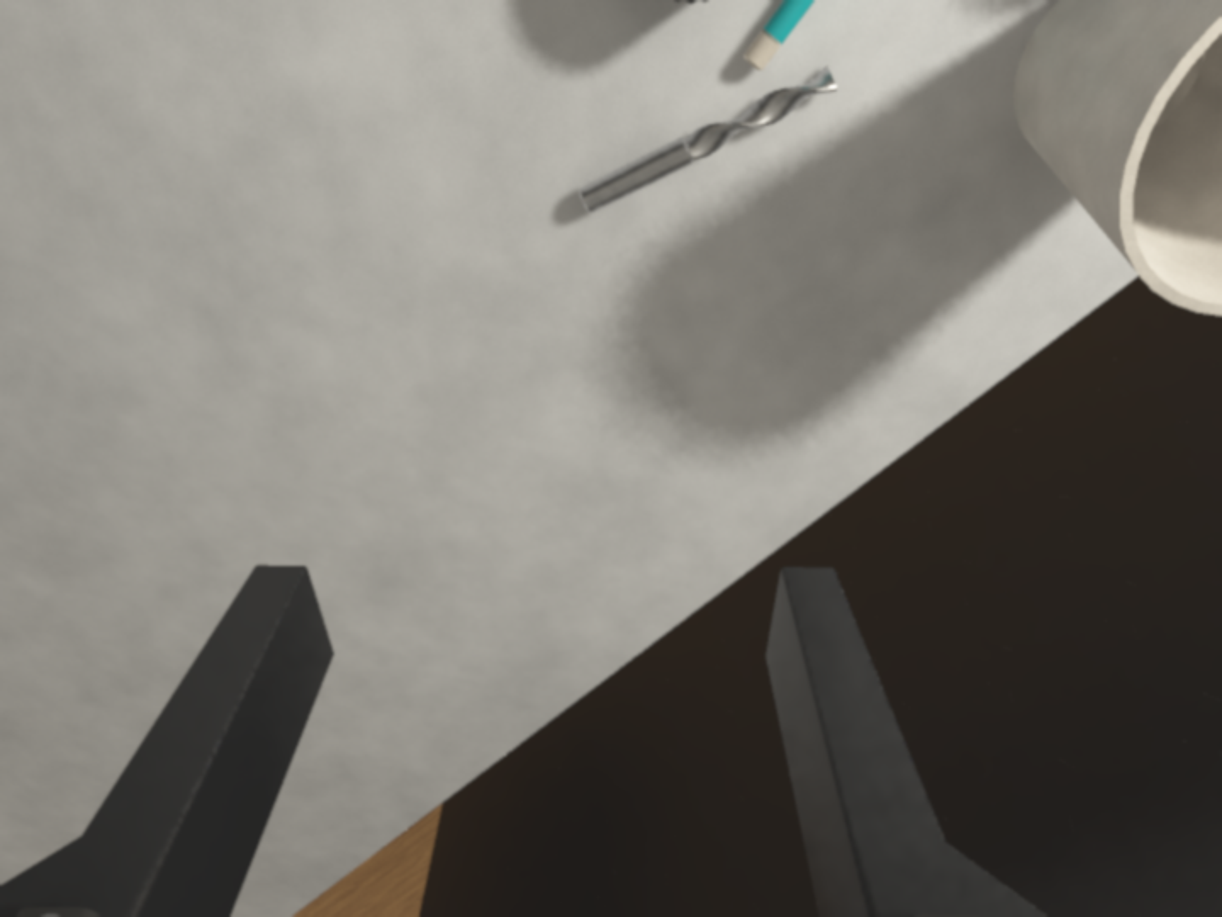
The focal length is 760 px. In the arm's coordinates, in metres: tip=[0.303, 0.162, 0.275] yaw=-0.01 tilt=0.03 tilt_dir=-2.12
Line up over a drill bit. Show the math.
Drill bit: at (698, 143)
Spot straight below the gripper: (600, 173)
Offset right in the image ≈ 0.036 m
Offset up in the image ≈ 0.012 m
Image right, in the arm's axes = (cos(yaw), sin(yaw)) = (cos(-0.01), sin(-0.01)) = (1.000, -0.010)
Image up, in the arm's axes = (-sin(yaw), cos(yaw)) = (0.010, 1.000)
Move = offset right × image right + offset up × image up = 0.036 × (1.000, -0.010) + 0.012 × (0.010, 1.000) = (0.036, 0.012) m
New position = tip + move = (0.303, 0.162) + (0.036, 0.012) = (0.339, 0.174) m
Distance to move = √(0.036² + 0.012²) = 0.038 m
Lined up already (within 0.02 m)? 0.038 ≥ 0.02, so no
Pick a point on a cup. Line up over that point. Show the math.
Cup: at (1107, 118)
Spot straight below the gripper: (600, 173)
Offset right in the image ≈ 0.135 m
Offset up in the image ≈ 0.037 m
Image right, in the arm's axes = (cos(yaw), sin(yaw)) = (cos(-0.01), sin(-0.01)) = (1.000, -0.010)
Image up, in the arm's axes = (-sin(yaw), cos(yaw)) = (0.010, 1.000)
Move = offset right × image right + offset up × image up = 0.135 × (1.000, -0.010) + 0.037 × (0.010, 1.000) = (0.135, 0.036) m
New position = tip + move = (0.303, 0.162) + (0.135, 0.036) = (0.438, 0.198) m
Distance to move = √(0.135² + 0.036²) = 0.140 m
Lined up already (within 0.02 m)? 0.140 ≥ 0.02, so no
